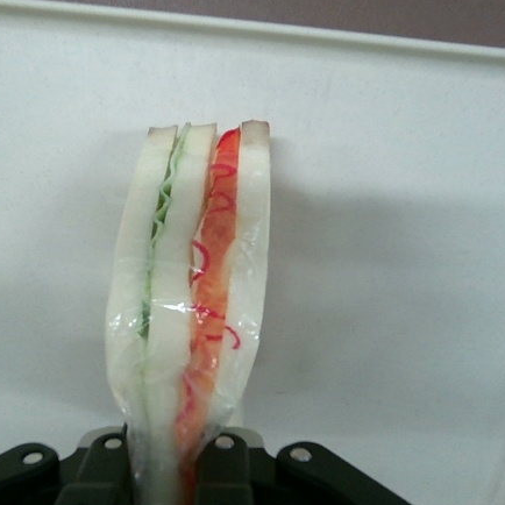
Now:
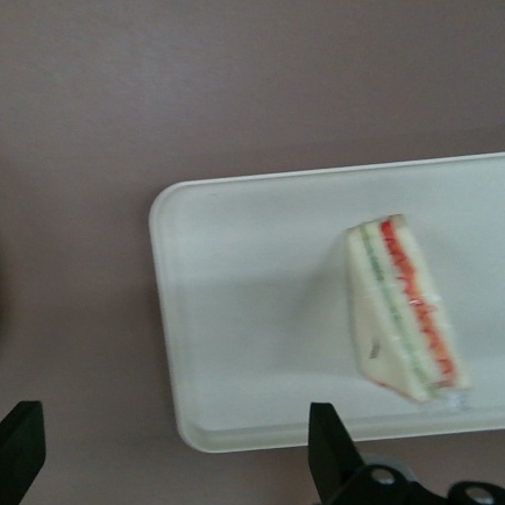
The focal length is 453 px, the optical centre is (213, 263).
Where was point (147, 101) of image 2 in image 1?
out of view
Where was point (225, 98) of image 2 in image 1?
out of view
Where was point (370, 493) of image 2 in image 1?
on the gripper
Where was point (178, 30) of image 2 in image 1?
out of view
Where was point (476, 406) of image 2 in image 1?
hidden
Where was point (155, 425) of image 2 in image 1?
out of view
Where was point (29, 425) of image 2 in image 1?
on the gripper
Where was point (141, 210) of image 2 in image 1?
out of view
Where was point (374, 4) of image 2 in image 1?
out of view
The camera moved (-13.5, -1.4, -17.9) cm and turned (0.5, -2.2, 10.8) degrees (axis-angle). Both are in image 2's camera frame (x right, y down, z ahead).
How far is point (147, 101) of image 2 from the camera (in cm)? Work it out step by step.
Match in image 1: out of view, so can't triangulate
Estimated depth ≈ 35.5 cm
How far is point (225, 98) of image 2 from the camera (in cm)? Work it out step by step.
Match in image 1: out of view, so can't triangulate
Estimated depth ≈ 35.4 cm
